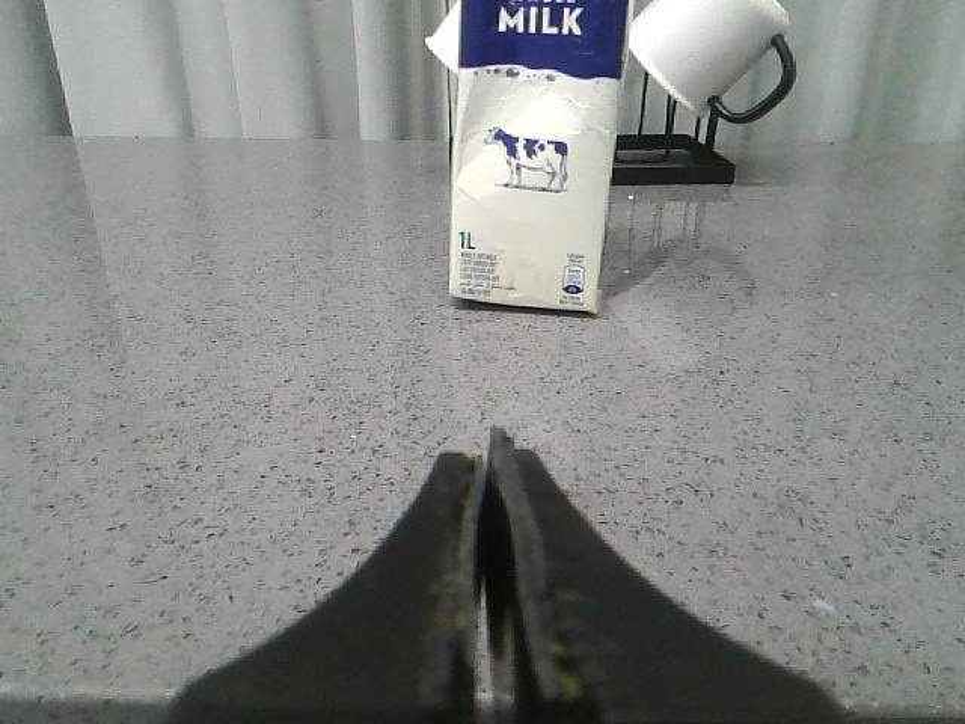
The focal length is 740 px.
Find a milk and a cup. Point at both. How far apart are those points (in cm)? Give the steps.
Milk: pixel (540, 61), depth ≈ 31.4 cm
Cup: pixel (695, 46), depth ≈ 51.9 cm
Gap across the image ≈ 14.9 cm
Depth gap = 51.9 − 31.4 = 20.5 cm
Straight-line distance = √(gap across the image² + depth gap²) = √(14.9² + 20.5²) = 25.3 cm
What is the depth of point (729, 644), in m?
0.067
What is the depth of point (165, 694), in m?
0.172
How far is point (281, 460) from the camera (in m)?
0.255
